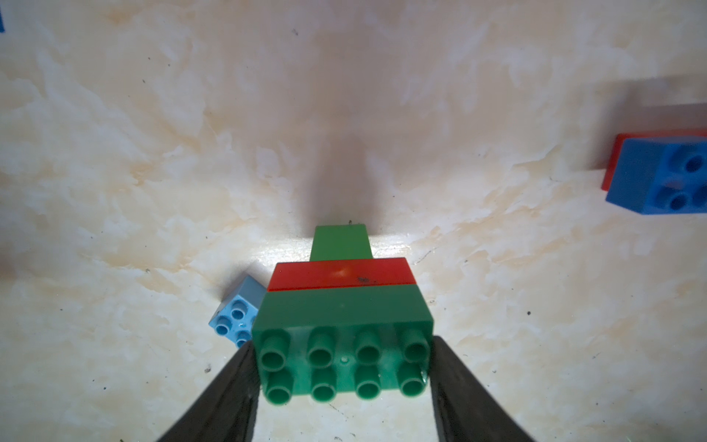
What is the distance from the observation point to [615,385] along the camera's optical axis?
0.704ft

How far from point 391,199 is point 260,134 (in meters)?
0.083

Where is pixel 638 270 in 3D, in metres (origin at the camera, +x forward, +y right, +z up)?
(0.175, 0.207, -0.037)

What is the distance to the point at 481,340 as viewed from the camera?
0.193 metres

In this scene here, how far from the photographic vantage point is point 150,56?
124 millimetres

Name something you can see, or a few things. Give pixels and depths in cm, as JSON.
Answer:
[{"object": "partly built carrot", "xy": [341, 273], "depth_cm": 10.4}]

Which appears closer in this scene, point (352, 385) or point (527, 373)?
point (352, 385)

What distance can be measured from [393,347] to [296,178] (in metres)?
0.099

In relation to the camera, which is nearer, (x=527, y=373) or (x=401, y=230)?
(x=401, y=230)

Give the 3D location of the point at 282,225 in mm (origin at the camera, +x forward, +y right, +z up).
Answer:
(156, -40, -7)

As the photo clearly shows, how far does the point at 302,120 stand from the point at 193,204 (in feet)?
0.269

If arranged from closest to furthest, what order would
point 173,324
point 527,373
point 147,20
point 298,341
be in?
point 298,341 → point 147,20 → point 173,324 → point 527,373

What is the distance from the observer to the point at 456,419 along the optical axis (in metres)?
0.077

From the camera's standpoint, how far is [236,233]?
0.158 meters

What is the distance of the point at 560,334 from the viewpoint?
0.634ft

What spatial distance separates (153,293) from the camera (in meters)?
0.171

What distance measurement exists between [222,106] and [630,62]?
0.217 meters

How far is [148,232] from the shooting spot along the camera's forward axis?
0.512ft
